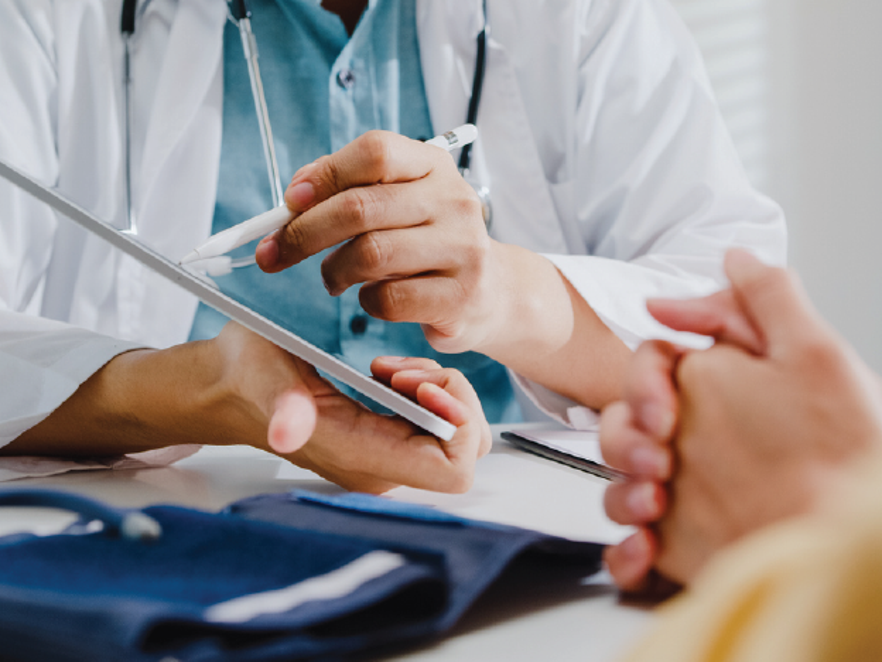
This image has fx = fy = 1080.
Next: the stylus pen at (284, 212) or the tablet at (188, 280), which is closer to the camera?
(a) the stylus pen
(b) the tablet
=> b
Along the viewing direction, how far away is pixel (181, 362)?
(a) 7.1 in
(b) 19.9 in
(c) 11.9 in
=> b
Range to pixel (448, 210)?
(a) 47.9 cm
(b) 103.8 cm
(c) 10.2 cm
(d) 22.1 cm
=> a
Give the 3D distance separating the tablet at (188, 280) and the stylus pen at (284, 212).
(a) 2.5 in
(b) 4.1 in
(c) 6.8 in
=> b
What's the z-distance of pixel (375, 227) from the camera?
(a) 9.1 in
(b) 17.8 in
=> b
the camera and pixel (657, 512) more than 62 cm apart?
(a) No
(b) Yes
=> a
